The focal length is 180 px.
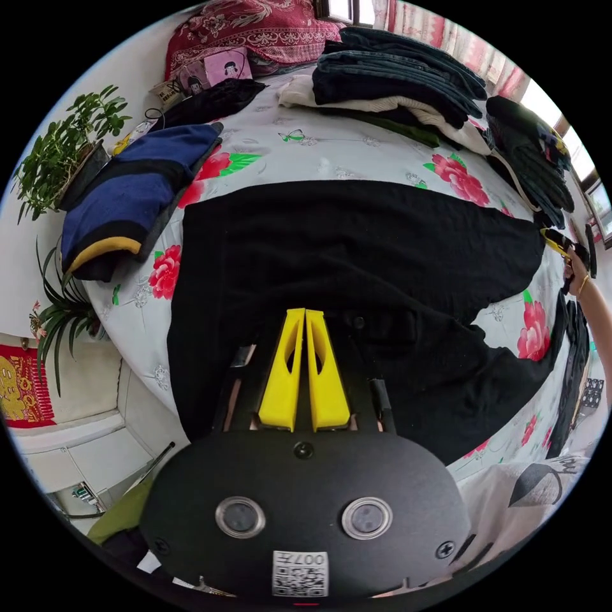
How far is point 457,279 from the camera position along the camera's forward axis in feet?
0.640

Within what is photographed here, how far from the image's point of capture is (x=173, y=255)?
220 millimetres

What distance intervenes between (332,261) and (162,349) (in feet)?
0.825

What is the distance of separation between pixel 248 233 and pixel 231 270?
55mm

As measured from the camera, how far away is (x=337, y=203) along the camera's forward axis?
0.216 metres

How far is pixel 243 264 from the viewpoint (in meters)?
0.203

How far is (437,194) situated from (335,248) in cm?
22.8

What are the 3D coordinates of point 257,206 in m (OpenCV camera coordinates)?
(-0.072, -0.145, 0.216)

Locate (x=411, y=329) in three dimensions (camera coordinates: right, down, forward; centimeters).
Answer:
(10.6, 1.9, 17.0)

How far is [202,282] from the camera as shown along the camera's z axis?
19.7cm

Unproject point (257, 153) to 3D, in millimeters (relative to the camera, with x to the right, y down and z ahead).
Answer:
(-96, -291, 244)

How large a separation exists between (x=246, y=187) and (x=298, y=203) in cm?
9.0

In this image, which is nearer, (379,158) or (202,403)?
(202,403)

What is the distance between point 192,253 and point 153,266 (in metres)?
0.092

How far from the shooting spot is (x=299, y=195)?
218mm

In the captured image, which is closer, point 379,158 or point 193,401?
point 193,401

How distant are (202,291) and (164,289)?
83mm

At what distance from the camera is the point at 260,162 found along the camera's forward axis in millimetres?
239

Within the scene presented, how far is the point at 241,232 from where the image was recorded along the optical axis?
8.27 inches

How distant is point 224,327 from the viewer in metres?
0.188
